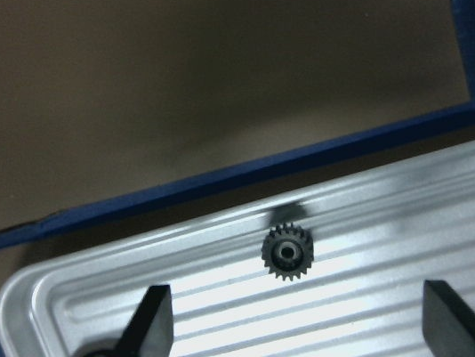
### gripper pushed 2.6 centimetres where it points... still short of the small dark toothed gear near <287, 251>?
no

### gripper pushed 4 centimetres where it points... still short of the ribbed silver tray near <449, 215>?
no

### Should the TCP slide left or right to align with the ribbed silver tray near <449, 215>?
The ribbed silver tray near <449, 215>? right.

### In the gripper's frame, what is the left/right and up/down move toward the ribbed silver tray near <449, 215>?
You'd move 6.6 centimetres right and 2.6 centimetres up.

